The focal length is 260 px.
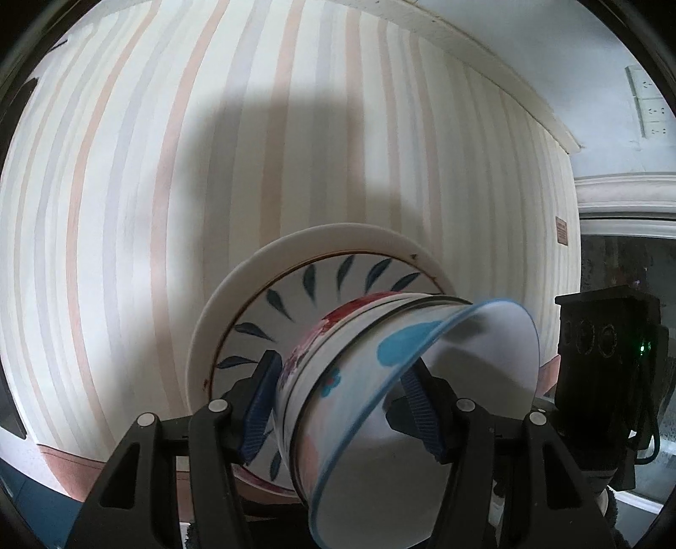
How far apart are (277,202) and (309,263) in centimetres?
5.3

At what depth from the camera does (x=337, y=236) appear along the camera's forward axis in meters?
0.144

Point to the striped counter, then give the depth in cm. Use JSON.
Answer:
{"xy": [169, 169], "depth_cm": 12.9}

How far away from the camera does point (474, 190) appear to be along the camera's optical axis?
23.3 centimetres

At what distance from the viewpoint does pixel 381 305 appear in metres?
0.101

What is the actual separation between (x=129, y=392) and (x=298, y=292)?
0.481ft

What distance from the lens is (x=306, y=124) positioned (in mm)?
162

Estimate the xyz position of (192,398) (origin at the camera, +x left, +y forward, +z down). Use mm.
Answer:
(81, 117, 61)

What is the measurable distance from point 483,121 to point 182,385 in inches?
16.20

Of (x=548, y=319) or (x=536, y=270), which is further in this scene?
(x=548, y=319)

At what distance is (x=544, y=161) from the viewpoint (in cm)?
31.5

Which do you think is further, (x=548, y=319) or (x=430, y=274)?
(x=548, y=319)

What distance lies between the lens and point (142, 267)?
5.07 inches

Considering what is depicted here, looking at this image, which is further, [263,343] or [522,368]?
[263,343]

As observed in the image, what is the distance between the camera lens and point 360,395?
6.3 centimetres

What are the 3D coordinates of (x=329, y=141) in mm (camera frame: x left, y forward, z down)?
(7, 170, -108)

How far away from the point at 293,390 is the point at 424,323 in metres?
0.052

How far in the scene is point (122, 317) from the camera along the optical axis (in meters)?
0.125
